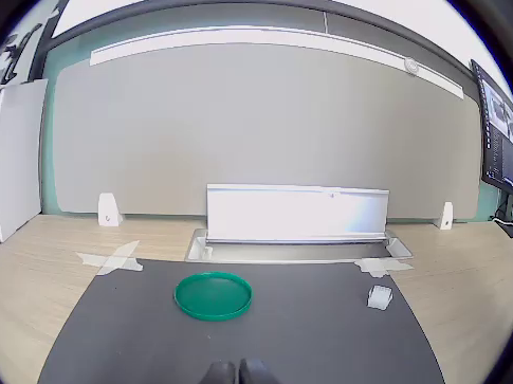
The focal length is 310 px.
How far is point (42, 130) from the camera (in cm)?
50.1
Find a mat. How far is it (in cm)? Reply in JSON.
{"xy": [168, 362], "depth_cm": 22.3}
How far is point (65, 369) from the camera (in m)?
0.173
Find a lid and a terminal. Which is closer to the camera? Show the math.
Lid: pixel (213, 296), depth ≈ 32.4 cm
Terminal: pixel (381, 296), depth ≈ 29.0 cm
Compare the depths: 29.0 < 32.4
Closer to the camera: terminal
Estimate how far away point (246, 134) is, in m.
0.458
